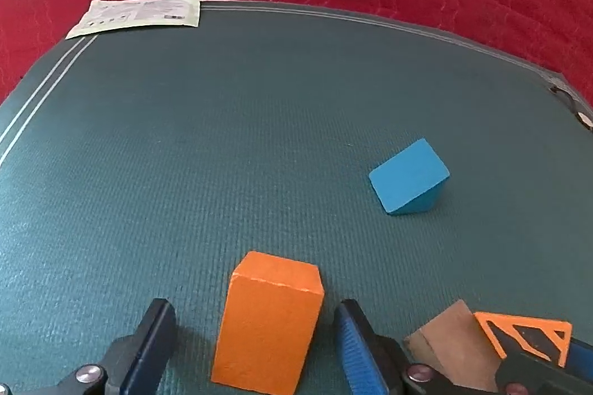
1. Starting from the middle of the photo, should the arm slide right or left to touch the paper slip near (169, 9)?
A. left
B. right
A. left
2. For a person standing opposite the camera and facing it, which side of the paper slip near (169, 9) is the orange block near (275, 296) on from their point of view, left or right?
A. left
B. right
A. left
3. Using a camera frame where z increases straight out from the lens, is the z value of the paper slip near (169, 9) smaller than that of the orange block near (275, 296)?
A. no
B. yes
A. no
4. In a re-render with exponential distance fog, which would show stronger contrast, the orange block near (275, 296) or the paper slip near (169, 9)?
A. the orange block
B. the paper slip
A. the orange block
